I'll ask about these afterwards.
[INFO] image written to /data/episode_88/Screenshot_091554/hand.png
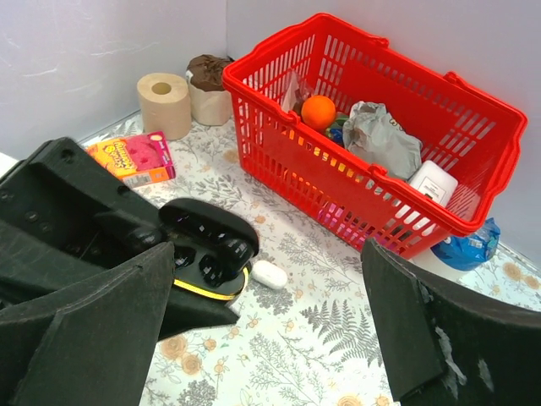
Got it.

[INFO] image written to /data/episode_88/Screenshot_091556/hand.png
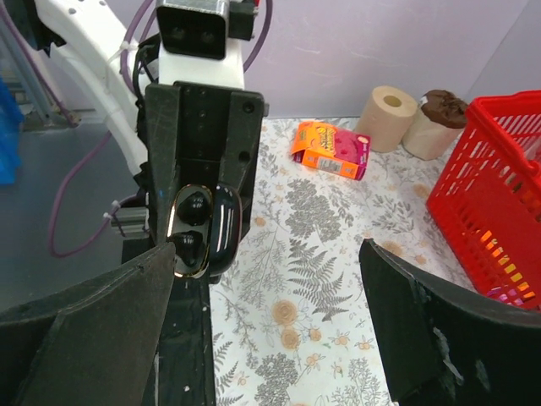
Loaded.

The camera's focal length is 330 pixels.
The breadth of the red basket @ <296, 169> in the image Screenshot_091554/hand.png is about forty-four centimetres.
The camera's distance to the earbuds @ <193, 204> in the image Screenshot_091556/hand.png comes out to eighteen centimetres.
